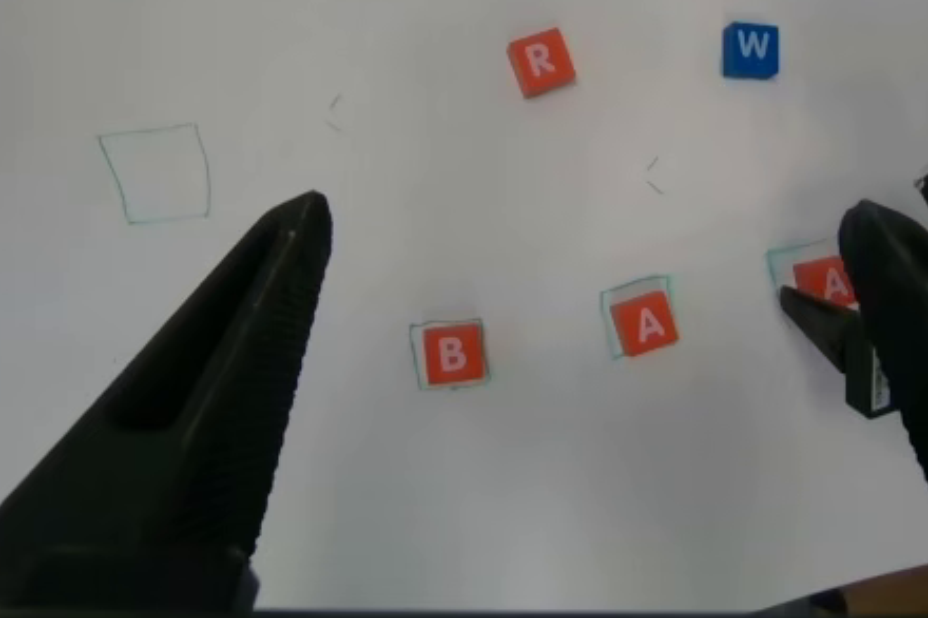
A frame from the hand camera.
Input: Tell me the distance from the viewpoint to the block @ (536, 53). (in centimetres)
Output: 38.0 cm
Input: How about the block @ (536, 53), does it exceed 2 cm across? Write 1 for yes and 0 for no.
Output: 1
